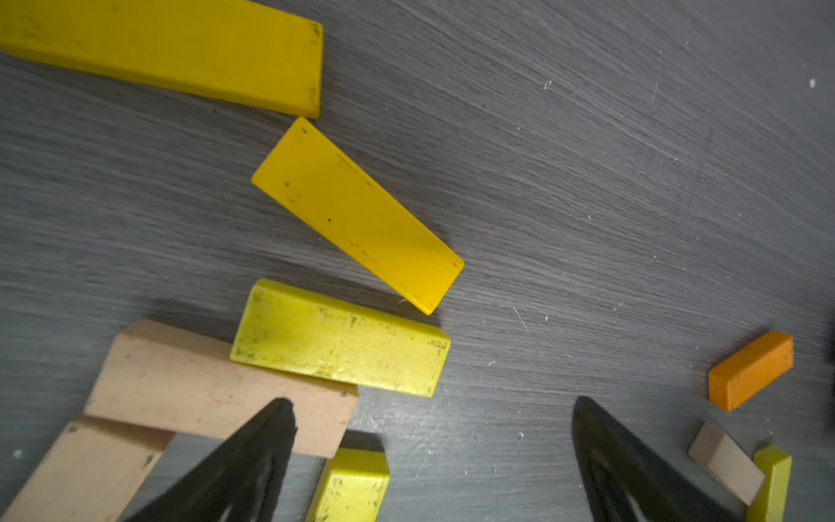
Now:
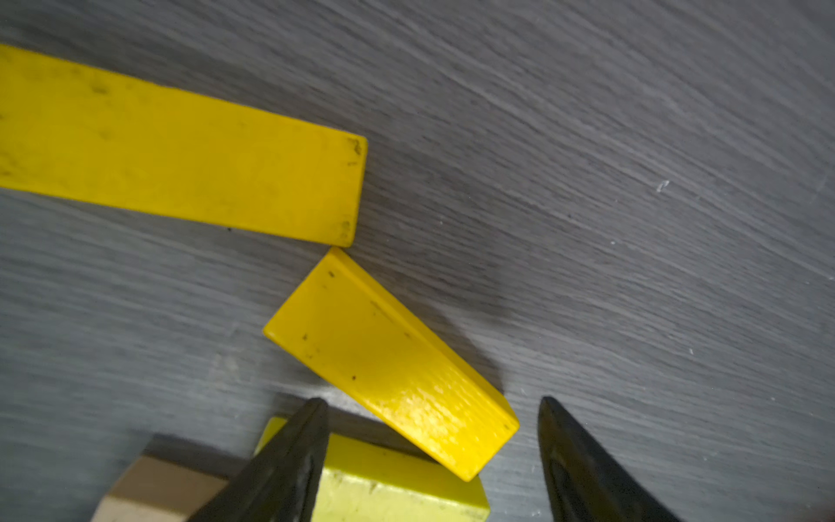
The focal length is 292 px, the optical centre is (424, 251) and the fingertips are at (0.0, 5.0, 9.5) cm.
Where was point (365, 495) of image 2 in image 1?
[347, 326]
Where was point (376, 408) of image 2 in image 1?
[349, 246]
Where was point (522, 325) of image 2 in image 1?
[460, 195]
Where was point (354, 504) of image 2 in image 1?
[339, 336]
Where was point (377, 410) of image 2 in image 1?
[350, 248]
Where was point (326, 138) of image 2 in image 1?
[292, 22]
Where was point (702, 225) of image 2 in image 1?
[580, 116]
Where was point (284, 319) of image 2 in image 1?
[268, 168]
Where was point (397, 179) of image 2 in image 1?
[349, 72]
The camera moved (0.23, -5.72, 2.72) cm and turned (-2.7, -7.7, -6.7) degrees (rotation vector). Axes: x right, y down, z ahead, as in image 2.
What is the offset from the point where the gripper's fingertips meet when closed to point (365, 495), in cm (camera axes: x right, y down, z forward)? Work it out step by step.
Match in image 1: (347, 326)
Lens distortion: small
With the camera's turn undone = (347, 326) rotated by (2.7, 7.7, 6.7) degrees = (381, 303)
Parallax in y = 303 - 495 = -192 px
Pixels from centre = 303 - 251 = 52 px
Depth = (focal length · move down - pixels from centre · move ahead) / parallax = (292 · (-5.72) - 52 · 2.72) / (-192) = (-1670.24 - 141.44) / (-192) = -1811.68 / (-192) = 9.4 cm
Right of the camera ≈ -1.9 cm
Down from the camera ≈ 7.4 cm
Offset = (right, down, depth) - fingertips = (-1.9, 7.4, 9.4) - (0.0, 5.0, 9.5) = (-1.9, 2.4, -0.1) cm
Between the fingers? no
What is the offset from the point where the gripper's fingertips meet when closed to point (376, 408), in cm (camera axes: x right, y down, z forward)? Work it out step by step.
Match in image 1: (349, 246)
Lens distortion: small
With the camera's turn undone = (349, 246) rotated by (2.7, 7.7, 6.7) degrees = (391, 226)
Parallax in y = 226 - 408 = -182 px
Pixels from centre = 226 - 251 = -25 px
Depth = (focal length · move down - pixels from centre · move ahead) / parallax = (292 · (-5.72) - (-25) · 2.72) / (-182) = (-1670.24 - (-68)) / (-182) = -1602.24 / (-182) = 8.8 cm
Right of the camera ≈ -1.4 cm
Down from the camera ≈ 4.4 cm
Offset = (right, down, depth) - fingertips = (-1.4, 4.4, 8.8) - (0.0, 5.0, 9.5) = (-1.4, -0.6, -0.7) cm
Between the fingers? yes
